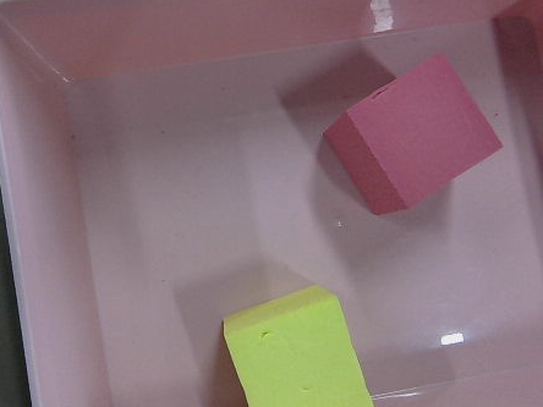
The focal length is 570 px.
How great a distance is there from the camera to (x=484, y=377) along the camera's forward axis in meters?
0.357

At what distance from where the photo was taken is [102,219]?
0.341 meters

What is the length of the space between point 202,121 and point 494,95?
0.188 meters

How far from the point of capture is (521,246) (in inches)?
14.38

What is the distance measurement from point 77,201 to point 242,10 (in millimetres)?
146

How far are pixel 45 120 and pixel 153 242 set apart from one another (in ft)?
0.308

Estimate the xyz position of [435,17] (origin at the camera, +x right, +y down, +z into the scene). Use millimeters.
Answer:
(102, -115, 357)

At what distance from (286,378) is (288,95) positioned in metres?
0.170

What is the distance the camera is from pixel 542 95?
37.5 centimetres

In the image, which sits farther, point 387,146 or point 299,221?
point 299,221

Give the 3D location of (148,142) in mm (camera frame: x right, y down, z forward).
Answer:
(-75, -38, 347)

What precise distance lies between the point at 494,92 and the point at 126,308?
0.881 feet

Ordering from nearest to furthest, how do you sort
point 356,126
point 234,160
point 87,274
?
point 356,126 → point 87,274 → point 234,160

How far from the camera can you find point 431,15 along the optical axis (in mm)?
351

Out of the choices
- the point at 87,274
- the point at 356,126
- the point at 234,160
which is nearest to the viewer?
the point at 356,126

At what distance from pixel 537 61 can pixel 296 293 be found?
218 millimetres

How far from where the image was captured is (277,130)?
355 mm

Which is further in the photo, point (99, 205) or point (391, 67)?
point (391, 67)

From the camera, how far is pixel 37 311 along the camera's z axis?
0.248 m

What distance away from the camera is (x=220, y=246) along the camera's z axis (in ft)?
1.137

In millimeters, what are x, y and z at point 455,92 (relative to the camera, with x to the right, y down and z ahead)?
(97, -59, 305)

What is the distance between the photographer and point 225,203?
1.144 feet

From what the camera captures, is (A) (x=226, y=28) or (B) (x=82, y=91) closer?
(A) (x=226, y=28)
